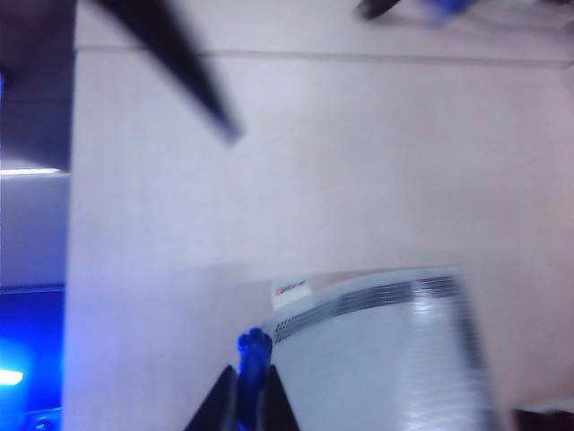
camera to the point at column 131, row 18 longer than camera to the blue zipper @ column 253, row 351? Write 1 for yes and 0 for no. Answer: 0
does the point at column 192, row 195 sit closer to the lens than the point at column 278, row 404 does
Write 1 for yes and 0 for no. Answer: 0
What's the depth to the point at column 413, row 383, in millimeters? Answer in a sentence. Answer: Its depth is about 305 millimeters.
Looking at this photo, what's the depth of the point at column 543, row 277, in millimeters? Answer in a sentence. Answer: It's about 357 millimeters away.
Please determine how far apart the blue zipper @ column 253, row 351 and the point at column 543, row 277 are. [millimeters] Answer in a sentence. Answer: It's about 347 millimeters.
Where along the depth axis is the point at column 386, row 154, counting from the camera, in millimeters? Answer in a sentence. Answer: I'd say 361 millimeters.
